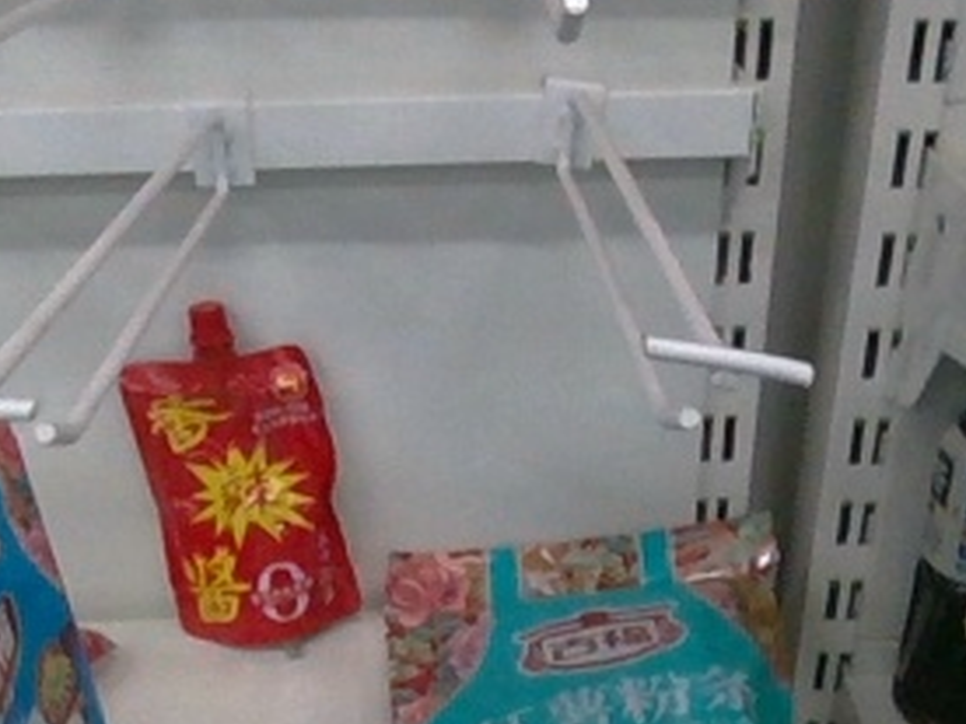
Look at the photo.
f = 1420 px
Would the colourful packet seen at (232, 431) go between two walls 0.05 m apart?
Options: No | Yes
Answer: No
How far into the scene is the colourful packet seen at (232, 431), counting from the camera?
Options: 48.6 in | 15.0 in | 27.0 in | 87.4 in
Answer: 27.0 in
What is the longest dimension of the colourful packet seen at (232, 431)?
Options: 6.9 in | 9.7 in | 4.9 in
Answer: 6.9 in
